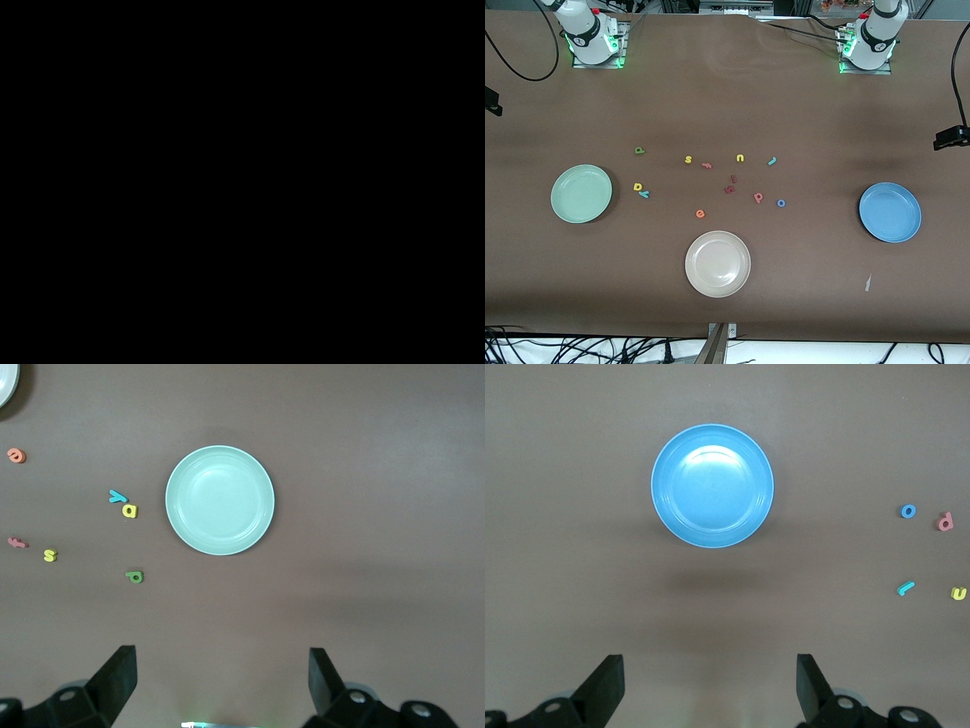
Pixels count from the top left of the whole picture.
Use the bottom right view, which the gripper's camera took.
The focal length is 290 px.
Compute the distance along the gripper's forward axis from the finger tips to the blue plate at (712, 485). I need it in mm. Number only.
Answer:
340
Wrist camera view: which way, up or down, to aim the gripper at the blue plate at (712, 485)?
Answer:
up
